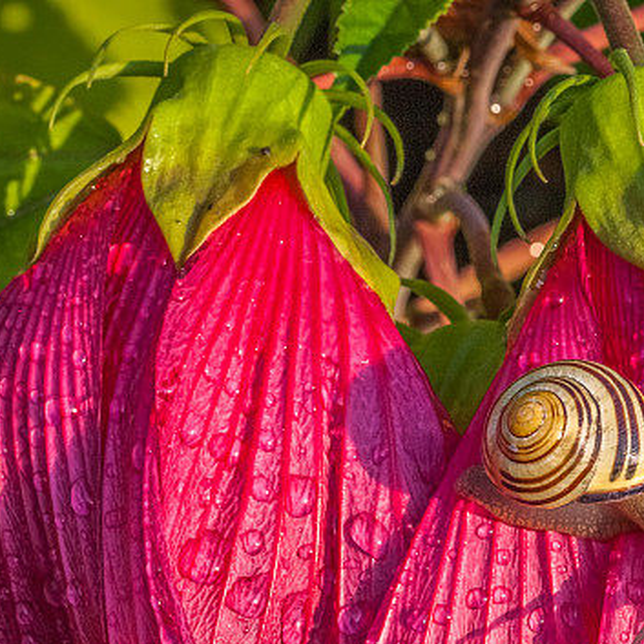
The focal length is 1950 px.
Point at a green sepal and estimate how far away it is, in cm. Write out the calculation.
Pixel: (230, 152)
Edges: (135, 134), (325, 170)
Apparent size = sqrt((325 - 135)**2 + (170 - 134)**2) = 193 px
Actual size ~ 2.3 cm
Distance from the camera = focal length * actual size / apparent size = 1950 * 2.3 / 193 = 23.2 cm
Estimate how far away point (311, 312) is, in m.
0.228
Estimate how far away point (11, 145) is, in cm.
29.7
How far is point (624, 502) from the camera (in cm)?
22.2
